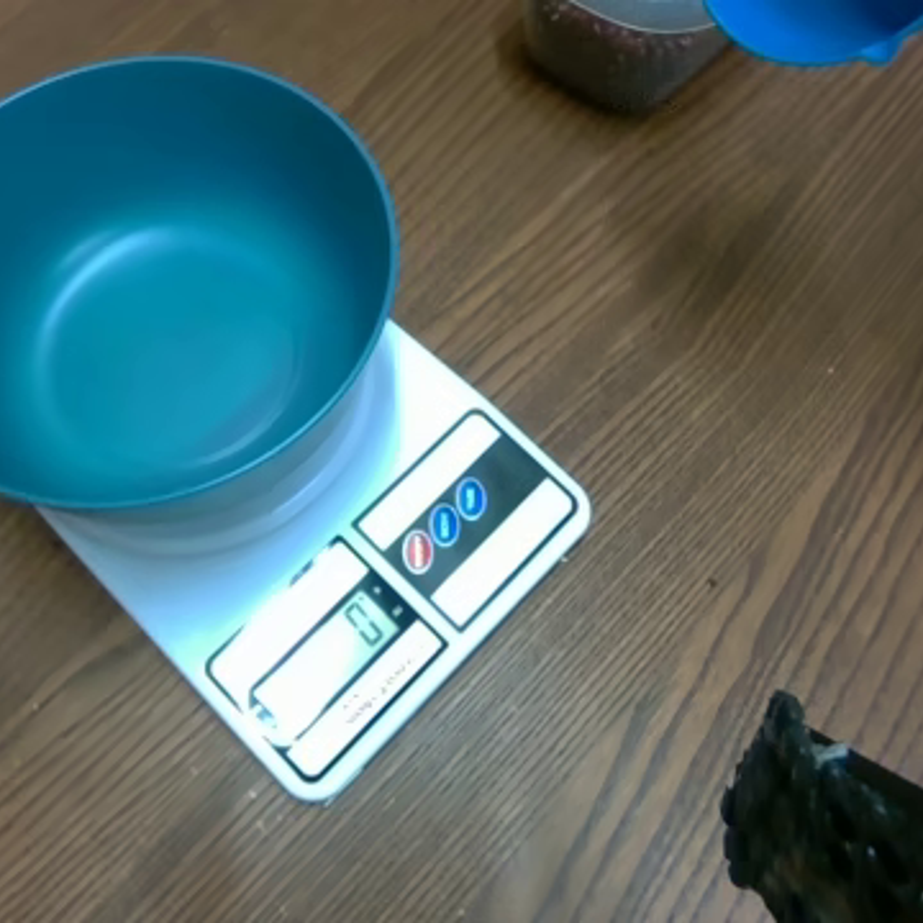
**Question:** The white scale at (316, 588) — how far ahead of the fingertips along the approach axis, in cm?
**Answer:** 17.8 cm.

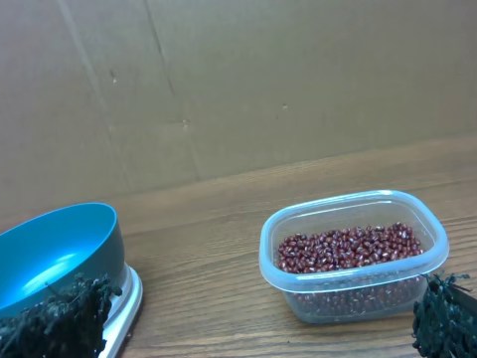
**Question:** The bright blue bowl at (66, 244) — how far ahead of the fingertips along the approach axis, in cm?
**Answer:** 25.0 cm.

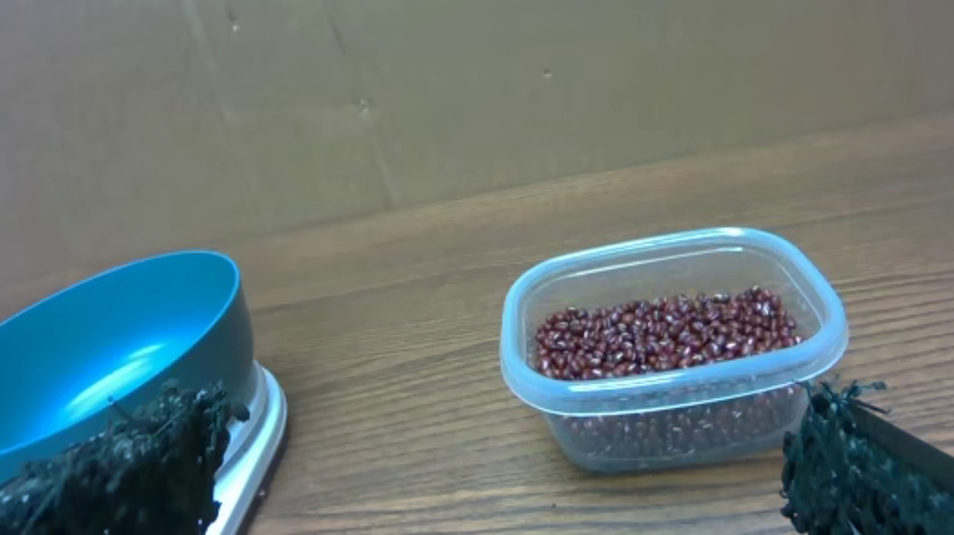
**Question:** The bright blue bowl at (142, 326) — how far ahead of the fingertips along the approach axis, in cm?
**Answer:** 25.0 cm.

